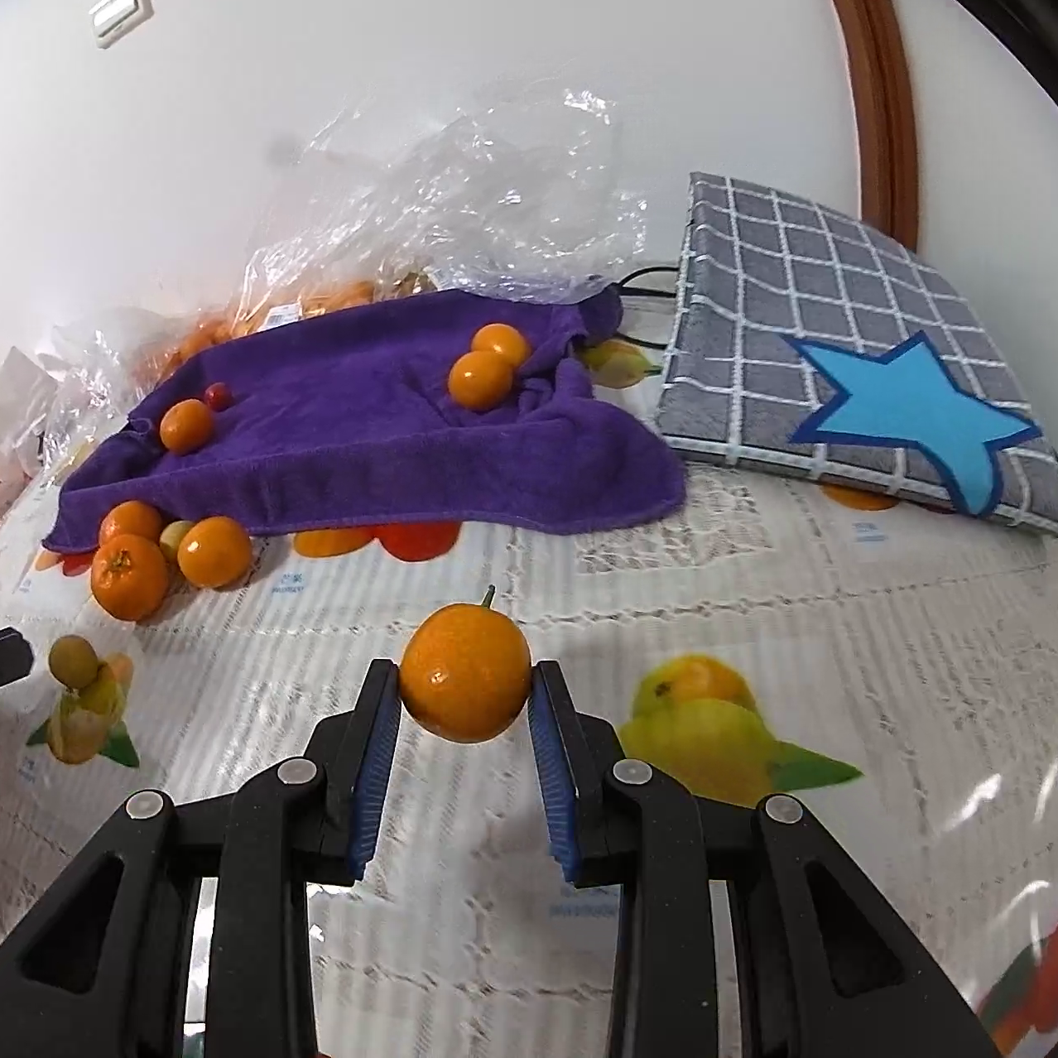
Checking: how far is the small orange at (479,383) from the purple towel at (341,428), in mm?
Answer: 89 mm
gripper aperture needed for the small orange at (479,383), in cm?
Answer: 3.3 cm
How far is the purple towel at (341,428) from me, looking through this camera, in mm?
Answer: 291 mm
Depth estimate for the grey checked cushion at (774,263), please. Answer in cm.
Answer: 26.5 cm
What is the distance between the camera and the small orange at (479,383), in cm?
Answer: 25.6 cm
